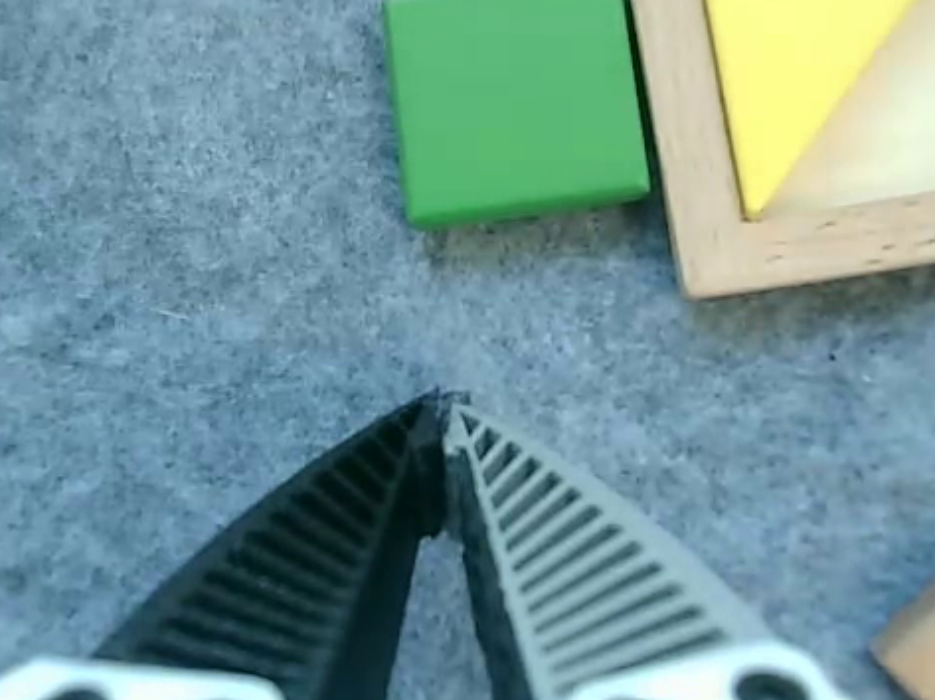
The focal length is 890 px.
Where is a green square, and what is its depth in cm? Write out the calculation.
Pixel: (520, 89)
Edge pixels: (395, 115), (639, 75)
Apparent size = √((639 - 395)² + (115 - 75)²) = 247 px
True size ≈ 3.4 cm
Distance from the camera = focal length · true size / apparent size = 890 · 3.4 / 247 = 12.3 cm
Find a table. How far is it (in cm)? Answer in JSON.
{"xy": [84, 208], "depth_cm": 14.0}
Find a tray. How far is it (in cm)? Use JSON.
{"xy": [698, 216], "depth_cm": 12.0}
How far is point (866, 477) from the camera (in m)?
0.123
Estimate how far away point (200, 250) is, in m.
0.137
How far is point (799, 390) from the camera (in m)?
0.125
